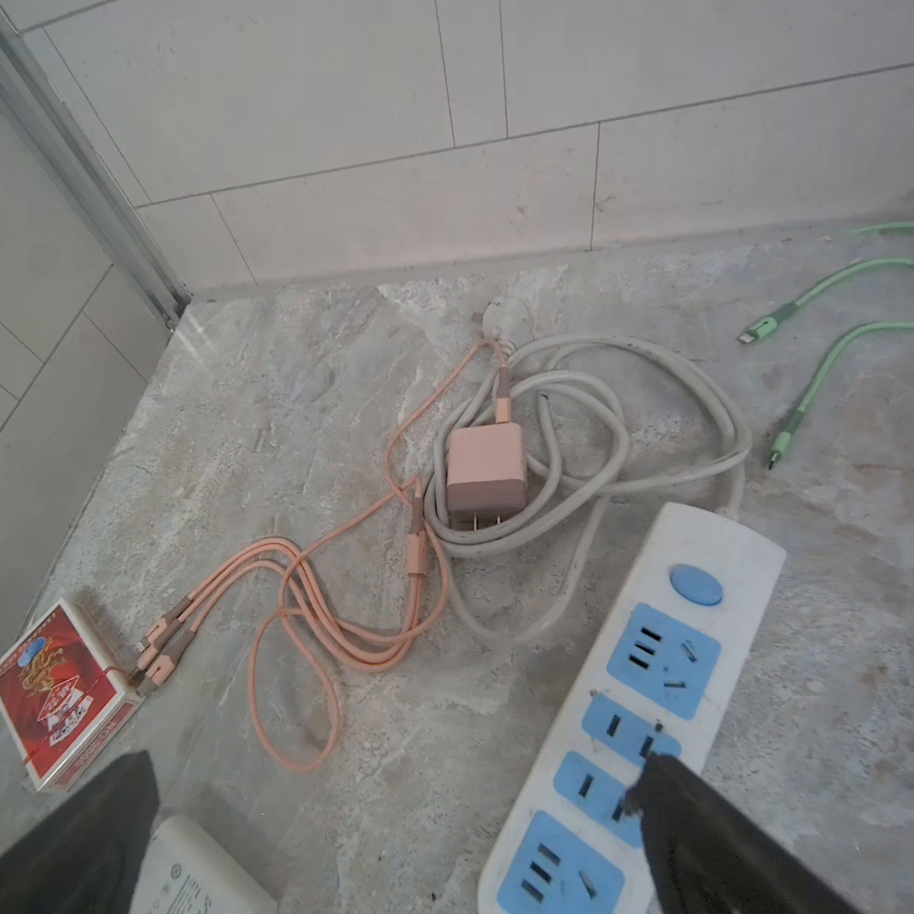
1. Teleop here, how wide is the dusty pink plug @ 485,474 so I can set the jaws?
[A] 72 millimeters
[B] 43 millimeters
B
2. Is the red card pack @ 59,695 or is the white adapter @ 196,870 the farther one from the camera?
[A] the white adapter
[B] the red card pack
B
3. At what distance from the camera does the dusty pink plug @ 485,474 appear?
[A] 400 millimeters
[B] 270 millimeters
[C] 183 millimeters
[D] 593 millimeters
B
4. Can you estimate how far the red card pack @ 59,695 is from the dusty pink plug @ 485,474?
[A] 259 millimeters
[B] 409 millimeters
A
